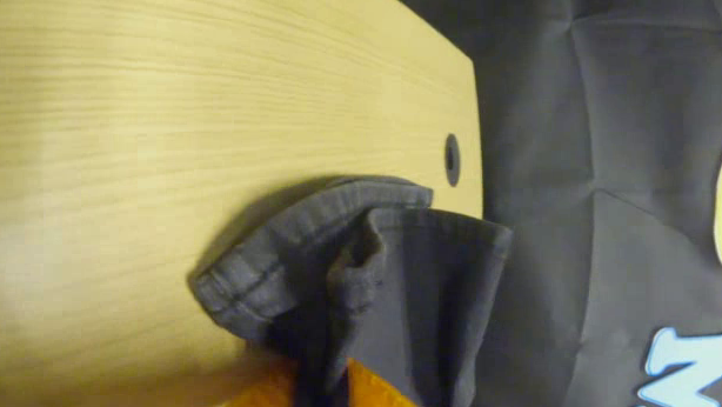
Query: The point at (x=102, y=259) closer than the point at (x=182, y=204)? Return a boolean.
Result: true
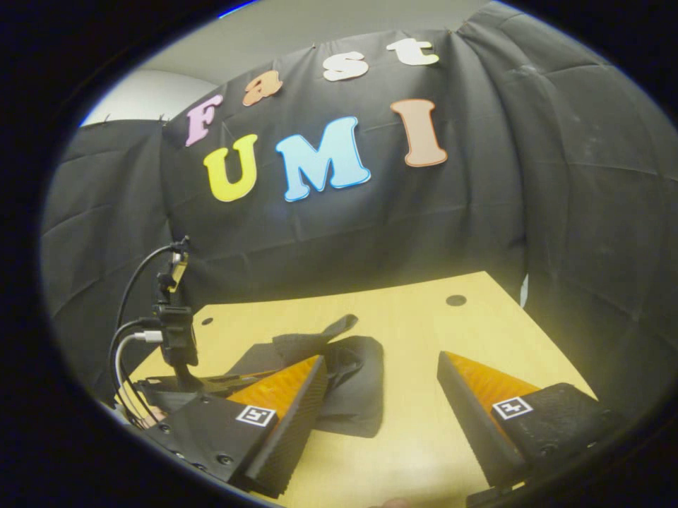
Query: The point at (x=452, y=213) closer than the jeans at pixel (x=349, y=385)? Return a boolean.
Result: false
